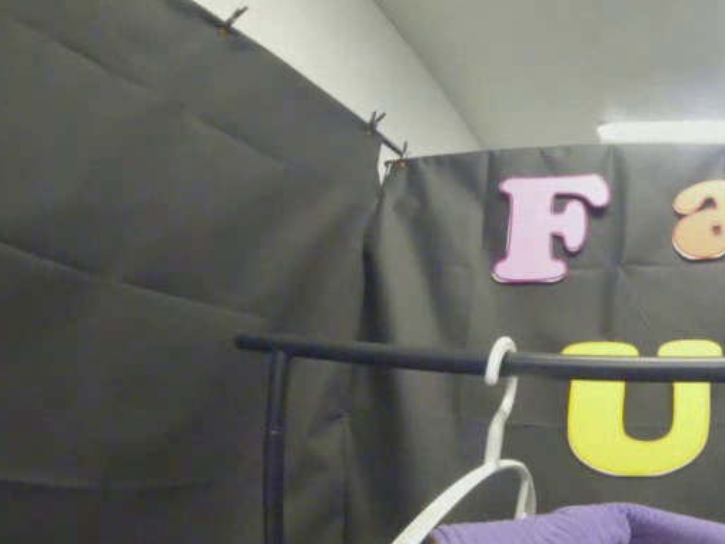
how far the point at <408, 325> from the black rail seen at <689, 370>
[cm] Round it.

Approx. 94 cm

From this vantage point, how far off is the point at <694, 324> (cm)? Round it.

Approx. 79 cm

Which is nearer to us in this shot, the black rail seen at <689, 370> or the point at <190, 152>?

The black rail seen at <689, 370>

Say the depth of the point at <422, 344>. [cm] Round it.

Approx. 111 cm

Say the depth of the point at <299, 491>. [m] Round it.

Approx. 0.98 m

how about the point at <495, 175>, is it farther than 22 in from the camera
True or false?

True

